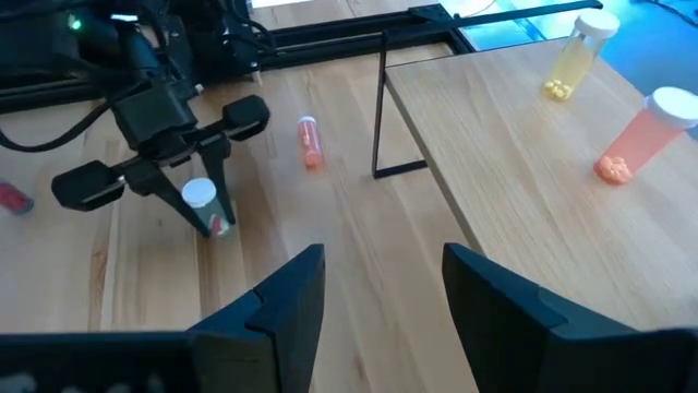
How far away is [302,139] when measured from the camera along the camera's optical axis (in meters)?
0.434

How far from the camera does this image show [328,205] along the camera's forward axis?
394 mm

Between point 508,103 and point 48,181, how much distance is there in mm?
494

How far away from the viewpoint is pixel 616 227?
0.217 metres

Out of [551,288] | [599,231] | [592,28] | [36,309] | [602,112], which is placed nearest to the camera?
[551,288]

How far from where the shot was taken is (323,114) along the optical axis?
47.6cm

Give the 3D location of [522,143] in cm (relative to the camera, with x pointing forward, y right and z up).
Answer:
(25.5, 12.1, 3.8)

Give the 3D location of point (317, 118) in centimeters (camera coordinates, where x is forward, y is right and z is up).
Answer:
(47.2, -5.1, 10.4)

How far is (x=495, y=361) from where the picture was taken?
75 mm

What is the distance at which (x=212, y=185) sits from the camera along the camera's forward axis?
0.314m

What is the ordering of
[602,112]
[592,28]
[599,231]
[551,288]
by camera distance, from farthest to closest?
1. [602,112]
2. [592,28]
3. [599,231]
4. [551,288]

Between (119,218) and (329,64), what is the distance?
1.146ft

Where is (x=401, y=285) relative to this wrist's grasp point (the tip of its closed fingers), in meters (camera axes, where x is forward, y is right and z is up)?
(0.236, 0.034, -0.068)

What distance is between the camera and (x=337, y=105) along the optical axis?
1.597 ft

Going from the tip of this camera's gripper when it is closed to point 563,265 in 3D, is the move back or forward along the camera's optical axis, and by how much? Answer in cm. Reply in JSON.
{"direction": "forward", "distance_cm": 9.3}

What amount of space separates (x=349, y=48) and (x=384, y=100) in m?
0.119

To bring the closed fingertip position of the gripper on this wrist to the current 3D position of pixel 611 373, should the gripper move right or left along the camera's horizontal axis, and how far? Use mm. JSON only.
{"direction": "right", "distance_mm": 23}

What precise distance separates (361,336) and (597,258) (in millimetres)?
198

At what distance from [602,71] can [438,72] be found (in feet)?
0.478

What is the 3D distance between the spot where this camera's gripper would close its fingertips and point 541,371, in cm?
5.5

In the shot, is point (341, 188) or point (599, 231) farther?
point (341, 188)

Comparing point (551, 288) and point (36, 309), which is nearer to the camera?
point (551, 288)

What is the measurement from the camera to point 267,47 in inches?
20.73

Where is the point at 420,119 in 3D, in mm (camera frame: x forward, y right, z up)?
(267, 48, 58)

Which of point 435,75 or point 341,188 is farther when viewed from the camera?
point 341,188

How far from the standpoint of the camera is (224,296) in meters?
0.334

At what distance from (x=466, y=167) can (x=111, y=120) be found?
0.459 meters
